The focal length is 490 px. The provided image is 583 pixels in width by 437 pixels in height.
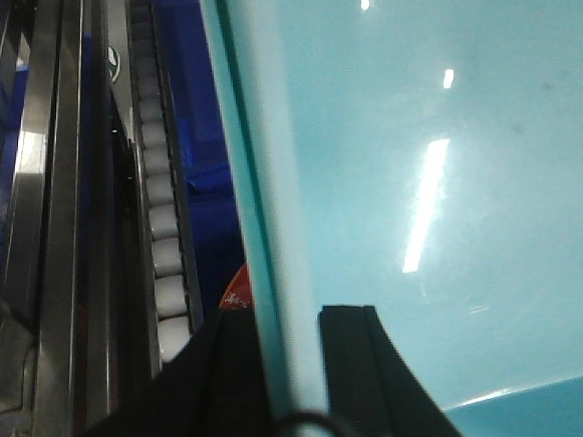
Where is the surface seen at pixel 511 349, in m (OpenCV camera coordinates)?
(0.094, 0.056, 0.219)

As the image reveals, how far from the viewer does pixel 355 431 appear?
71 millimetres

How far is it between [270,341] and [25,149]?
1.318 feet

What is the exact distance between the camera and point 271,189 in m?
0.090

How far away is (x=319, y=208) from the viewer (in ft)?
0.631

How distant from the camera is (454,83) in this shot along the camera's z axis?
189mm

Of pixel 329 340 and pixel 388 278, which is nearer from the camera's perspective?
pixel 329 340

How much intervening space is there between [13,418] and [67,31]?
378mm

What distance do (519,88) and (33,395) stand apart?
1.039ft

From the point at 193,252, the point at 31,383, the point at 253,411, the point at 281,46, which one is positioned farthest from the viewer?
the point at 193,252

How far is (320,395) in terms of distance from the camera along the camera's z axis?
0.261ft

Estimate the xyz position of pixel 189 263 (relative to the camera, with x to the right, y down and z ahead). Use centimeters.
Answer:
(-8.4, 3.7, 40.9)

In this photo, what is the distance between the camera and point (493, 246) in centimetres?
20.4

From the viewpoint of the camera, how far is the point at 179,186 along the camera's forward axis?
44.1 cm

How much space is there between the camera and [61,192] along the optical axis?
15.70 inches

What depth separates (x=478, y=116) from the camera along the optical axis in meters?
0.193

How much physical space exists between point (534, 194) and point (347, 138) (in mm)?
80

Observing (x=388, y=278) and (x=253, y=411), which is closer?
(x=253, y=411)

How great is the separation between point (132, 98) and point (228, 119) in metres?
0.446

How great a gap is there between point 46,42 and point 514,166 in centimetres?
47.4

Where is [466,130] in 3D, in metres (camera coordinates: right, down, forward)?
(0.067, -0.034, 0.193)

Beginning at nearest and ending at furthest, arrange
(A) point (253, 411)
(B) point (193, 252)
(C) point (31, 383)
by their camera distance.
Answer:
(A) point (253, 411)
(C) point (31, 383)
(B) point (193, 252)
